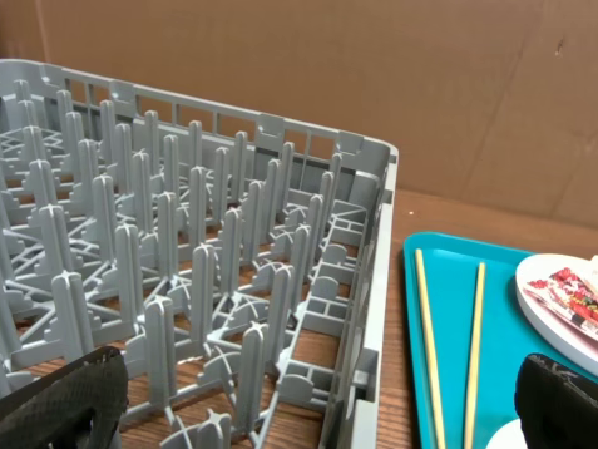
**Question:** depth of the point at x=307, y=420
In mm, please.
**Answer:** roughly 259 millimeters

**Question:** depth of the point at x=221, y=385
In mm, please.
**Answer:** roughly 266 millimeters

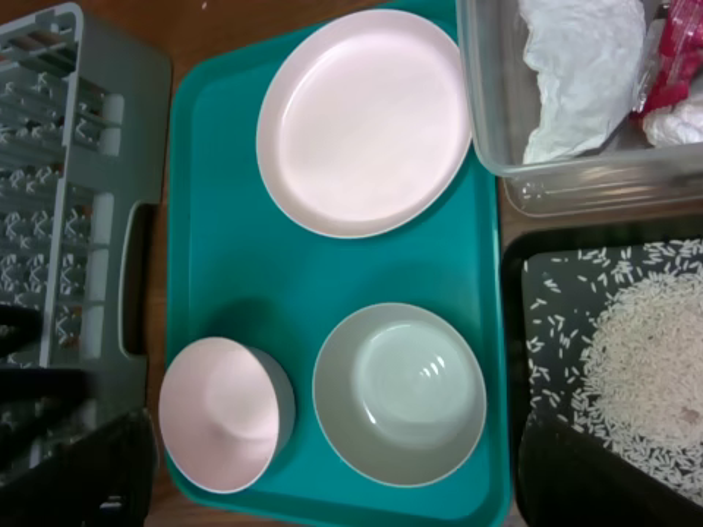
**Question:** depth of the point at x=153, y=354
In mm, please.
**Answer:** roughly 469 millimeters

**Question:** depth of the point at x=13, y=435
In mm, please.
**Answer:** roughly 189 millimeters

